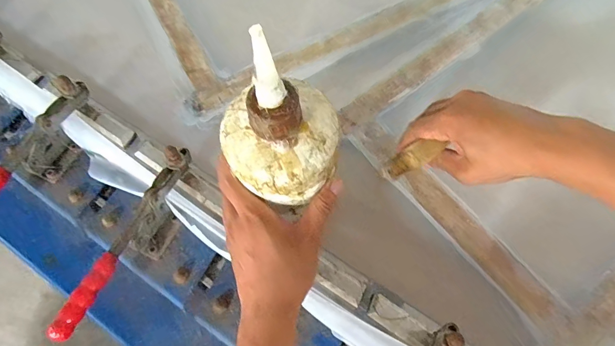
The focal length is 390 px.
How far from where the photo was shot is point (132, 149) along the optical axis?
0.473 metres

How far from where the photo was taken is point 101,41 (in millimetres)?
557

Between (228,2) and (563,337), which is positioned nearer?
(563,337)

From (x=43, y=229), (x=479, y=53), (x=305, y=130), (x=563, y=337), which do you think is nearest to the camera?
(x=305, y=130)

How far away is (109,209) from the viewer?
45.1cm

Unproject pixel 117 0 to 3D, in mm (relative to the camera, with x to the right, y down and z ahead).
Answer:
(-287, -261, 583)

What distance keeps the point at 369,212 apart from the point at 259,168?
192 mm

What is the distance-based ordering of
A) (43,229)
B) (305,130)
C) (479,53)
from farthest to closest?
(479,53), (43,229), (305,130)

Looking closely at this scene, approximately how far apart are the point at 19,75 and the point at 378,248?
1.655ft

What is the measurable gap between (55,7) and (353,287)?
1.981ft

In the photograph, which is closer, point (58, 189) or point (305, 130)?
point (305, 130)

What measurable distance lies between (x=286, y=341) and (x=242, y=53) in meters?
0.378

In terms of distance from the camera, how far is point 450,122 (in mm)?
331

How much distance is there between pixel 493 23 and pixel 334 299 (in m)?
0.432

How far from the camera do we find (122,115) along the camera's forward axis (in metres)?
0.497

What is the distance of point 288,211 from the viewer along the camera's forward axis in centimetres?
36.0

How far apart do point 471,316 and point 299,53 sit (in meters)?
0.383

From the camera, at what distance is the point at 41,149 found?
465 millimetres

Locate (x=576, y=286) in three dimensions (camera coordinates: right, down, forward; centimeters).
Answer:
(28.0, 11.8, 40.2)

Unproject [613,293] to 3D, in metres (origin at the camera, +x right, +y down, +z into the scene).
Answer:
(0.314, 0.123, 0.396)

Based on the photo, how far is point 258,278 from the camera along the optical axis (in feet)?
1.039

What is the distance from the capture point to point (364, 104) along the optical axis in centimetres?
48.9
